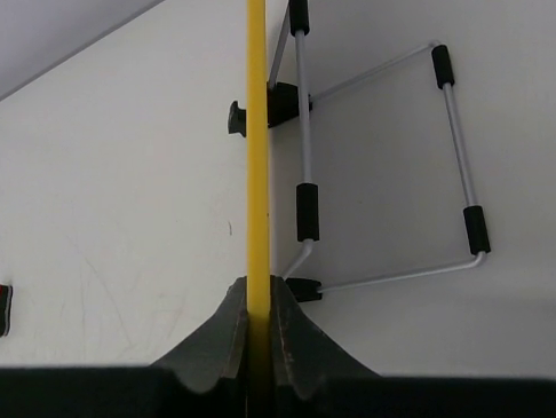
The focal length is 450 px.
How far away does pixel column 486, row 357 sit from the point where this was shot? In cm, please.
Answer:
24.0 cm
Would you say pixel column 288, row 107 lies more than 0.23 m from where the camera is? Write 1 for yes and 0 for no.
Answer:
1
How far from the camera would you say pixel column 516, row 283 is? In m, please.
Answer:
0.240 m
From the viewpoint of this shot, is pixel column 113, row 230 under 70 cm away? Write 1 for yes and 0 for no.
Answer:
1
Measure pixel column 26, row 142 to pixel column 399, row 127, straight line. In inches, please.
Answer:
24.5 in
